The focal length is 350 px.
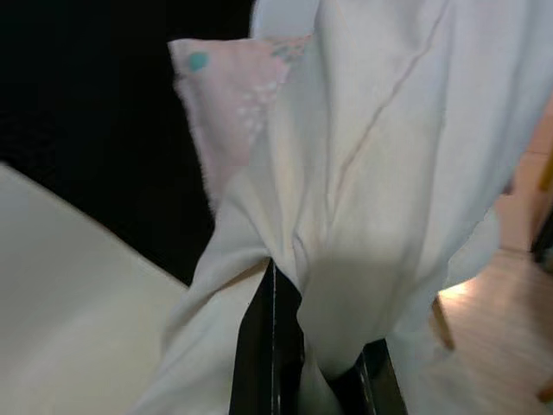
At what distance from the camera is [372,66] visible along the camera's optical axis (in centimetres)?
8.1

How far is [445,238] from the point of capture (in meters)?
0.068

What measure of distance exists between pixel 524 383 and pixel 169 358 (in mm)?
1032

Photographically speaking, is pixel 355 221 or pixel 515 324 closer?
pixel 355 221

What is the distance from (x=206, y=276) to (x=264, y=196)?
4.6 centimetres

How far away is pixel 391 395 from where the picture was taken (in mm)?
65

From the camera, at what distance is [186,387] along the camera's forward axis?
10.9cm

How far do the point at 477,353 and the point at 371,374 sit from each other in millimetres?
1025

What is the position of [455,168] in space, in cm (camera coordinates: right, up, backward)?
(3.5, 0.8, -7.1)

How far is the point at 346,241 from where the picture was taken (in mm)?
69

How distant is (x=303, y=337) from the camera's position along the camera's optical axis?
0.068 metres

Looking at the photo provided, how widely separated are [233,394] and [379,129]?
2.40 inches

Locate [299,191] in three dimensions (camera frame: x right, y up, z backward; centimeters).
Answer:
(0.5, 0.4, -8.5)

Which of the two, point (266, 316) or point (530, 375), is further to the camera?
point (530, 375)

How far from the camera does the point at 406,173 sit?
68mm

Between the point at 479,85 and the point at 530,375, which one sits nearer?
the point at 479,85

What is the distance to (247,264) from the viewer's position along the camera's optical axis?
114 millimetres

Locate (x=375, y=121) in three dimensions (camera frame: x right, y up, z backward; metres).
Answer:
(0.020, 0.018, -0.074)

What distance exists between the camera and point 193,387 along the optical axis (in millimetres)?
107

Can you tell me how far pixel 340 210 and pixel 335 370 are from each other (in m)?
0.030
